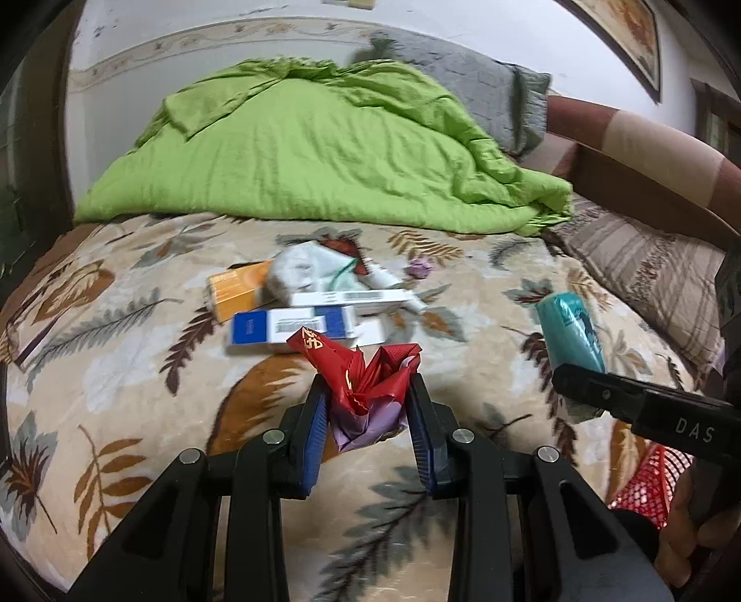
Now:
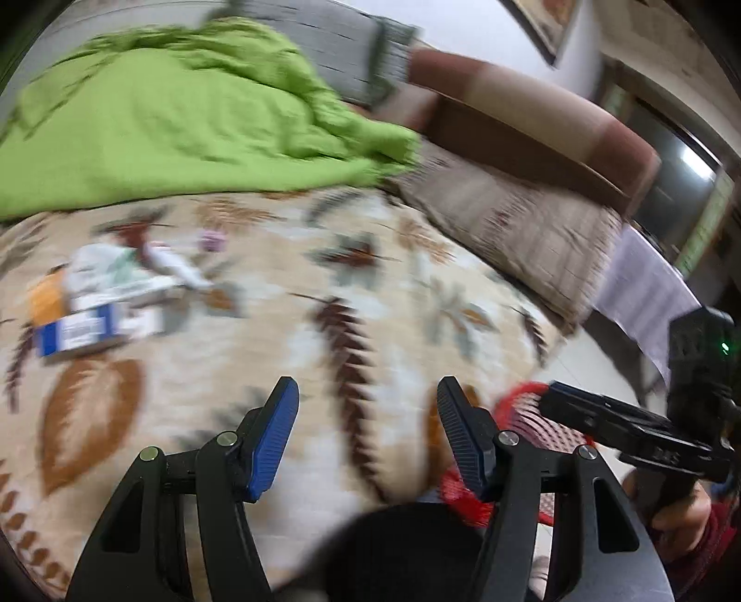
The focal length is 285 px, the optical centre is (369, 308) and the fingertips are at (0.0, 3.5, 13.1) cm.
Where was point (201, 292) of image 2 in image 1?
[416, 313]
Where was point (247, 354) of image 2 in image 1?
[478, 375]
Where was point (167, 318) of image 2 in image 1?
[387, 331]
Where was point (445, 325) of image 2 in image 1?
[618, 365]
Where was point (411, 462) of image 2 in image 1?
[602, 481]
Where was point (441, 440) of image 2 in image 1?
[621, 465]
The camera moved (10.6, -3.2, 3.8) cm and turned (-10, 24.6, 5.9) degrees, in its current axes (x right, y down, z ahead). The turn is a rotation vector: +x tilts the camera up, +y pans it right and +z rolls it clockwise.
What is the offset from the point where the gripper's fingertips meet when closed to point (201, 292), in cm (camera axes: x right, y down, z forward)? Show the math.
Match in image 1: (416, 313)
Lens distortion: too large to triangulate
Estimated depth ≈ 28.6 cm
Right of the camera ≈ -19.2 cm
Down from the camera ≈ -1.7 cm
From the fingertips = (right, down, depth) - fingertips = (-19.2, -1.7, 28.6) - (0.0, 3.5, 13.1) = (-19.2, -5.2, 15.5) cm
Between the fingers? no
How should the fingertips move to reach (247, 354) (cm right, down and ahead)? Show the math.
Match in image 1: (478, 375)
Lens distortion: too large to triangulate
Estimated depth ≈ 25.0 cm
Right of the camera ≈ -11.6 cm
Down from the camera ≈ 4.4 cm
From the fingertips = (right, down, depth) - fingertips = (-11.6, 4.4, 25.0) - (0.0, 3.5, 13.1) = (-11.6, 0.9, 11.9) cm
Between the fingers? no
